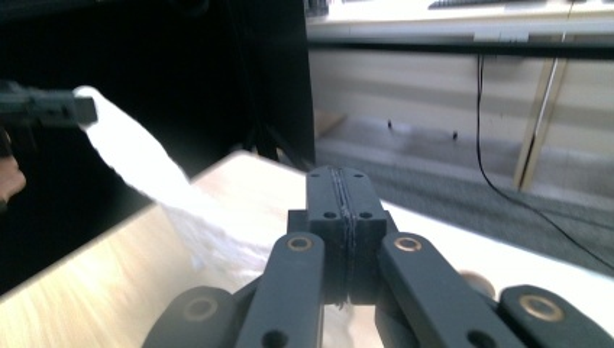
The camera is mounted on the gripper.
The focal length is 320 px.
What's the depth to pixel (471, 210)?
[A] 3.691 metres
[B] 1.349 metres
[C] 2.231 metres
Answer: B
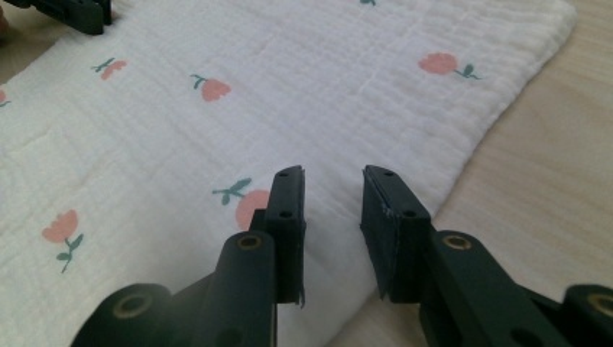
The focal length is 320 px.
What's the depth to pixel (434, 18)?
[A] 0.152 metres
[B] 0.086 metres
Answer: A
